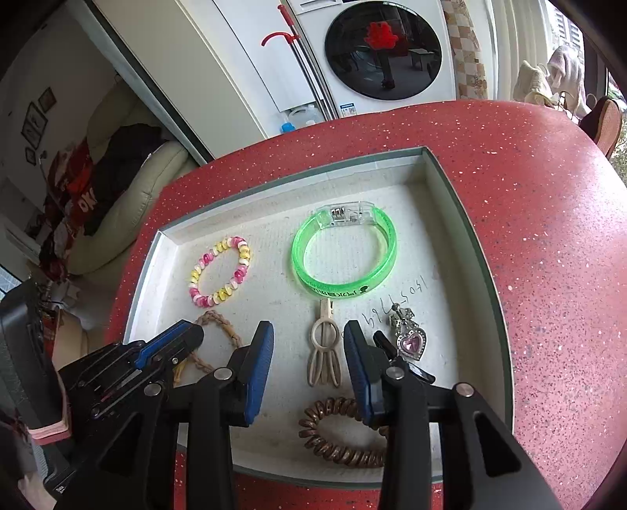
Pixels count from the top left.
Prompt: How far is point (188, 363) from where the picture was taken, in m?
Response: about 0.177 m

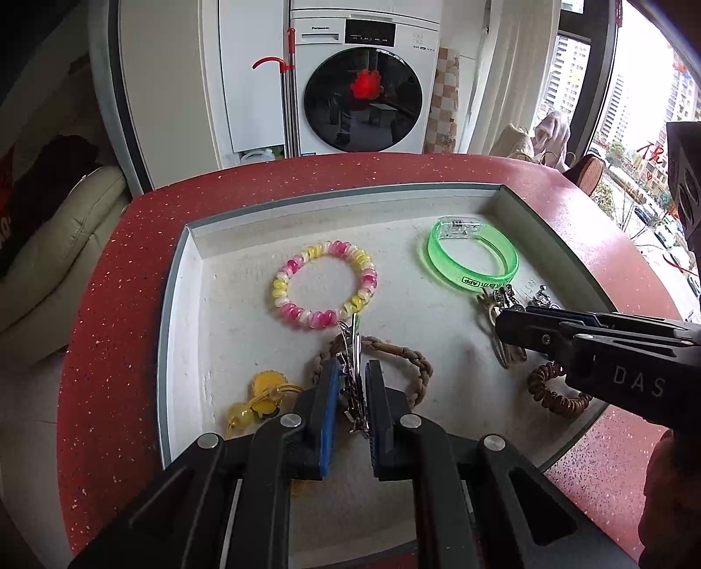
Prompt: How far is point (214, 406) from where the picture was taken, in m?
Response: about 0.125 m

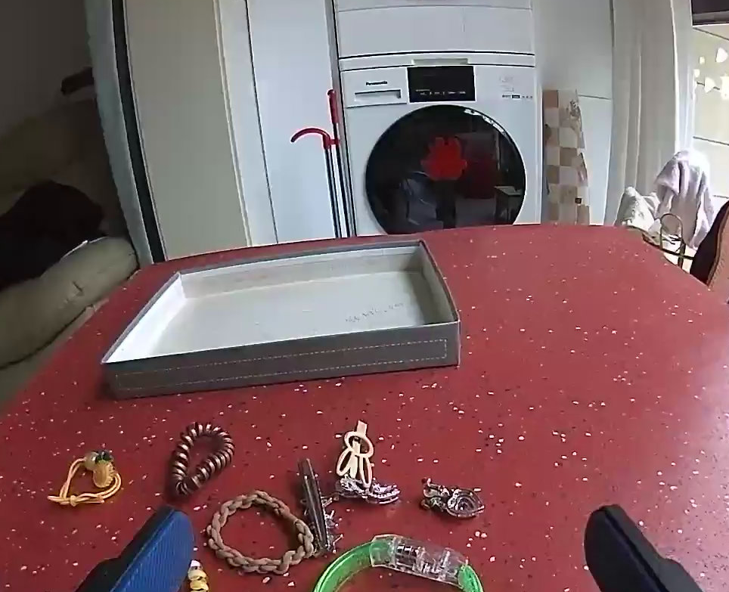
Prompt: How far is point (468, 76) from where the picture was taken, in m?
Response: about 1.275 m

